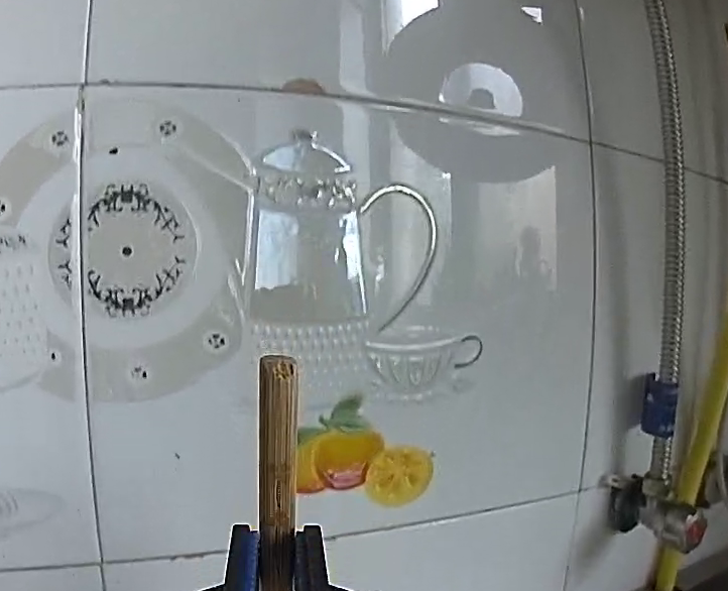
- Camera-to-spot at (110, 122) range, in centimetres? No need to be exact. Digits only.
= 29
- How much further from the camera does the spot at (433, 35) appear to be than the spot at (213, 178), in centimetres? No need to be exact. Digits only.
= 5
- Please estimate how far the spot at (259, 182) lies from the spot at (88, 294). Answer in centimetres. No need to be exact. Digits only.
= 11
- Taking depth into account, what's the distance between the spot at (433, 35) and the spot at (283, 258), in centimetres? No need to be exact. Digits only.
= 17
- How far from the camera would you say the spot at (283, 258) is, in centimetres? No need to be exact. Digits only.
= 33
